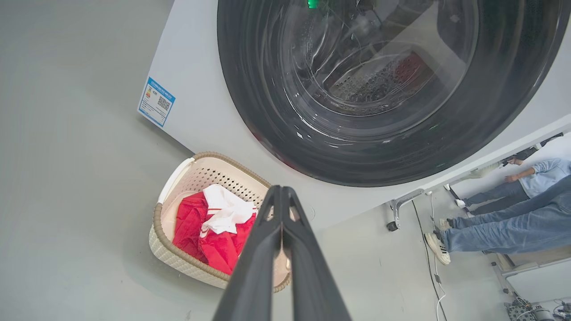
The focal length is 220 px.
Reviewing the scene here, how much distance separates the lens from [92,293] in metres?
0.320

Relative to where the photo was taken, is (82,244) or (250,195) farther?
(250,195)

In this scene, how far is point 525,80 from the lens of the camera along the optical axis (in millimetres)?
239

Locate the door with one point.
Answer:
(250, 112)

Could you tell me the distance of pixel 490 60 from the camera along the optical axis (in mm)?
254

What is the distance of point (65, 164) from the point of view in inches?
15.03

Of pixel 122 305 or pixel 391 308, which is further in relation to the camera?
pixel 391 308

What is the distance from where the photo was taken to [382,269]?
92.7 cm

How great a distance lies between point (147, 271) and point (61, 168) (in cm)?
24.5

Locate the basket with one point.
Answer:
[169, 254]

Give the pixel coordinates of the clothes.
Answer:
[192,222]

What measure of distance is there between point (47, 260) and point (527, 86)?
69.1cm

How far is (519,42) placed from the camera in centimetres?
22.8

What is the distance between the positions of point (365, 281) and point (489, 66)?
0.801 metres

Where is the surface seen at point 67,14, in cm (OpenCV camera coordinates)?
(-57.3, -37.0, 52.4)

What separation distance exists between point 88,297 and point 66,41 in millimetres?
572

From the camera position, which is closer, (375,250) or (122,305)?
(122,305)

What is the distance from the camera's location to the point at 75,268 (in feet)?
1.054

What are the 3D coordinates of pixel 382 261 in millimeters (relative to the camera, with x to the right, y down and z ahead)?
(431, 474, 960)

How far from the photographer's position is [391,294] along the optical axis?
2.886 feet
